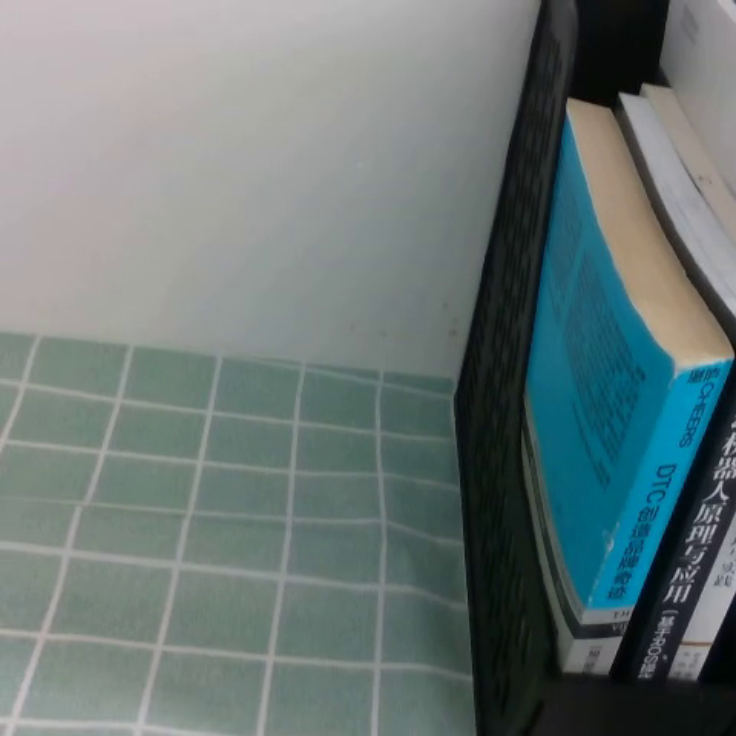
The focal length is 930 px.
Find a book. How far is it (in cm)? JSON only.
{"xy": [632, 353], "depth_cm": 28.8}
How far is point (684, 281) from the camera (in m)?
0.298
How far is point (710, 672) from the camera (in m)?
0.381
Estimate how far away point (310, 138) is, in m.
0.519
